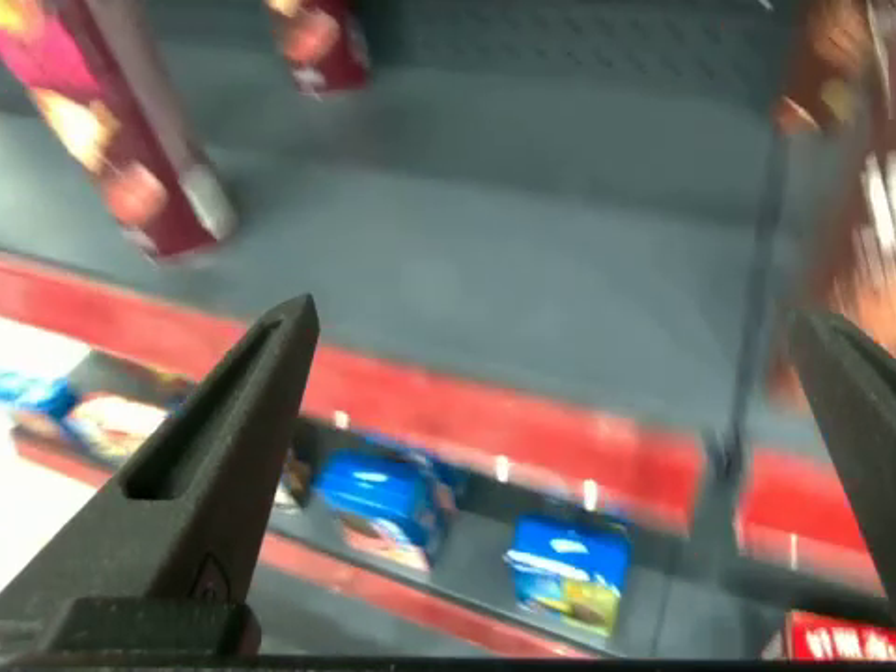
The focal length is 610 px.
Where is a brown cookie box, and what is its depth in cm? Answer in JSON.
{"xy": [77, 49], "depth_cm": 27.7}
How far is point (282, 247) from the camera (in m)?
0.38
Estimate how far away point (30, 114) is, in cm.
51.9
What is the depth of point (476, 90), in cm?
48.9
